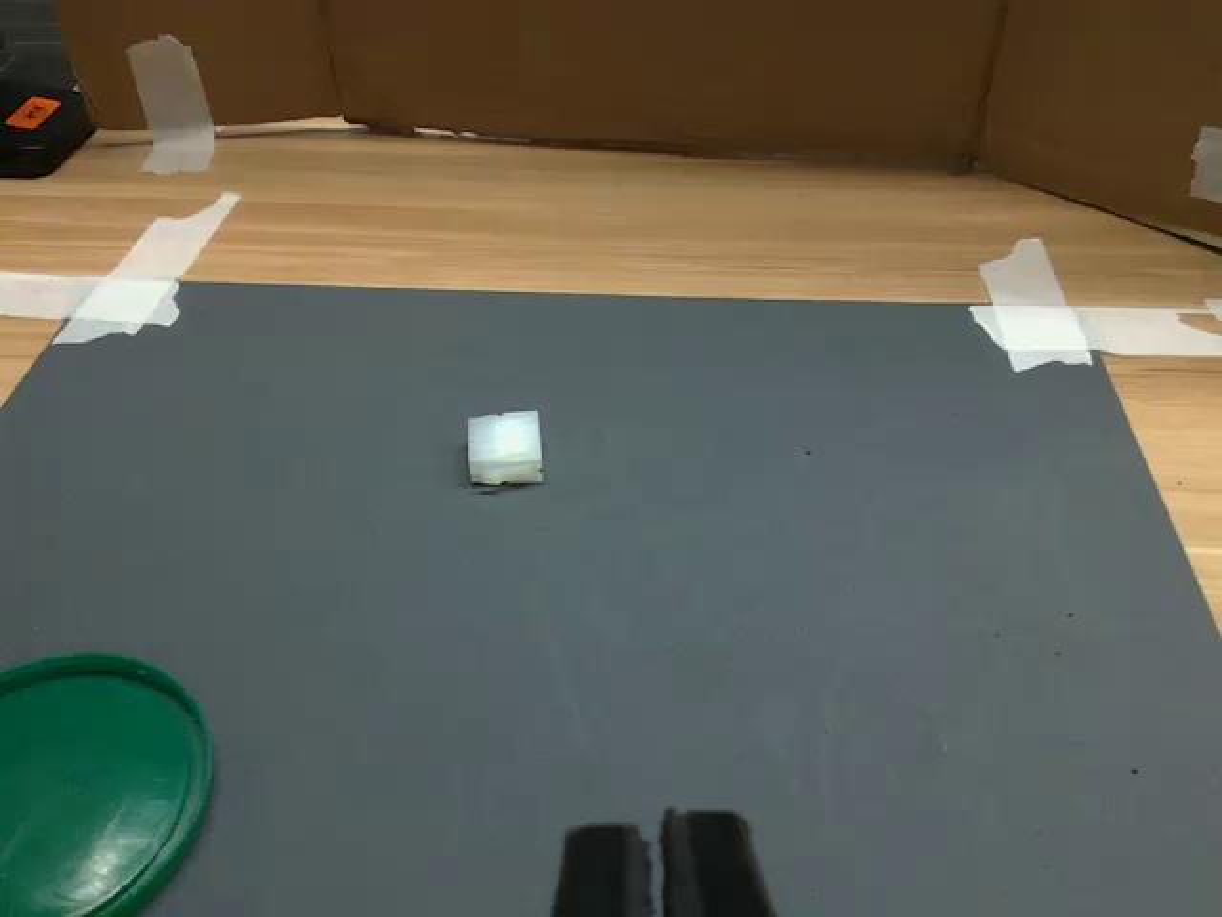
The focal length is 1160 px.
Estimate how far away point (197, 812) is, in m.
0.29
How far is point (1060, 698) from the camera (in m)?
0.32
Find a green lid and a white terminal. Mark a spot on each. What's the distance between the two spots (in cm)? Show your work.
Green lid: at (104, 740), depth ≈ 30.6 cm
White terminal: at (503, 440), depth ≈ 38.7 cm
Offset in the image plane ≈ 12.5 cm
Depth offset = 38.7 - 30.6 = 8.1 cm
Total distance = √(offset in the image plane² + depth offset²) = √(12.5² + 8.1²) = 14.9 cm
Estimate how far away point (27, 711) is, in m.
0.31
